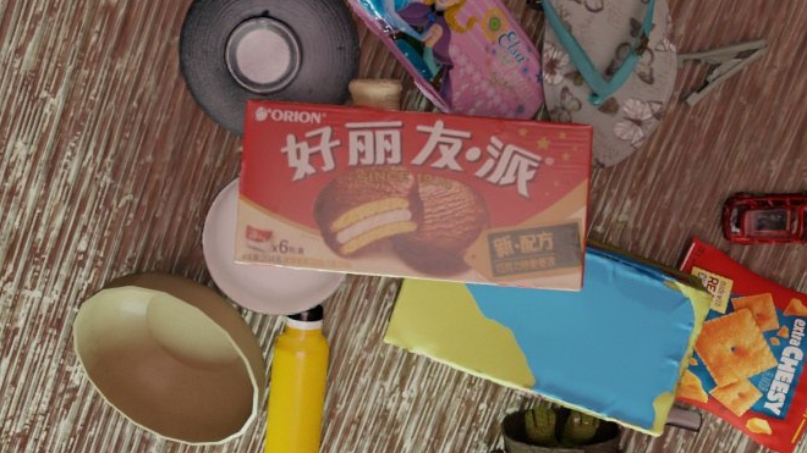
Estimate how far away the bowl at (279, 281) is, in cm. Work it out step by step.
Opposite edges: (211, 203), (323, 303)
True span ≈ 11.3 cm
Apparent span = √((323 − 211)² + (303 − 203)²) = 150 px
Focal length ≈ 1120 px
Depth = focal length × true span / apparent span = 1120 × 11.3 / 150 = 84.4 cm
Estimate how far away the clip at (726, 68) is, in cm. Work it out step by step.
Opposite edges: (679, 60), (767, 43)
True span ≈ 6.8 cm
Apparent span = √((767 − 679)² + (60 − 43)²) = 90 px
Depth = focal length × true span / apparent span = 1120 × 6.8 / 90 = 84.6 cm
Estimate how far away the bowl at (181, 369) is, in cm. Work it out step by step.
Opposite edges: (76, 355), (263, 357)
True span ≈ 14.1 cm
Apparent span = √((263 − 76)² + (357 − 355)²) = 187 px
Depth = focal length × true span / apparent span = 1120 × 14.1 / 187 = 84.4 cm
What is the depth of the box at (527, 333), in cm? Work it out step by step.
Opposite edges: (403, 281), (681, 376)
True span ≈ 22.1 cm
Apparent span = √((681 − 403)² + (376 − 281)²) = 294 px
Depth = focal length × true span / apparent span = 1120 × 22.1 / 294 = 84.2 cm
